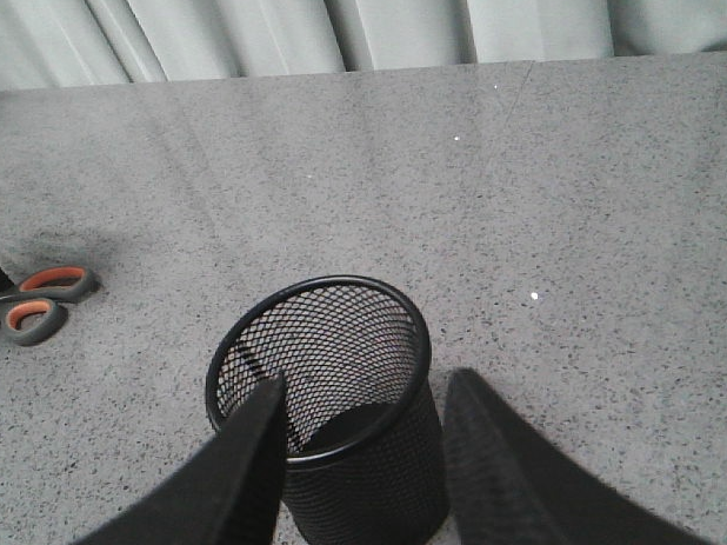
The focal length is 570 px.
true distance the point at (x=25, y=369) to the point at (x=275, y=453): 38.1 cm.
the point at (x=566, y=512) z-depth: 6.7 cm.
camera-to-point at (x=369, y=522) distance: 23.8 cm.
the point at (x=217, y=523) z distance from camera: 6.8 cm.
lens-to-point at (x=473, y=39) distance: 58.5 cm.
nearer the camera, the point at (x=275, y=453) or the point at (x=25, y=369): The point at (x=275, y=453).
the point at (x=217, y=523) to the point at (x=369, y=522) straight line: 18.6 cm.
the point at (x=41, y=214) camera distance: 57.8 cm.
